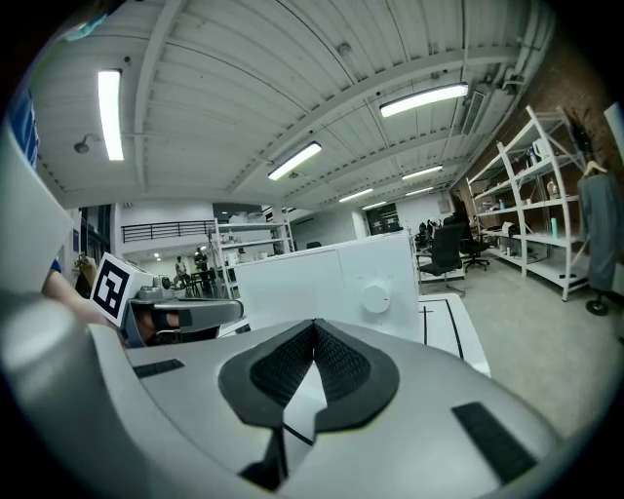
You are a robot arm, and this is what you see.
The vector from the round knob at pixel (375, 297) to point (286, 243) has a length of 4.2 metres.
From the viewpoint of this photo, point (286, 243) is 4.3 metres away.
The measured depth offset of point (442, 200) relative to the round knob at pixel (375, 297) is 3.5 metres.
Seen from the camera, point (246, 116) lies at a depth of 1.5 metres.
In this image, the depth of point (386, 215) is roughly 4.6 metres.
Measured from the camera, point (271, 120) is 1.7 metres away.
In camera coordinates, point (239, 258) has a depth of 3.0 metres.
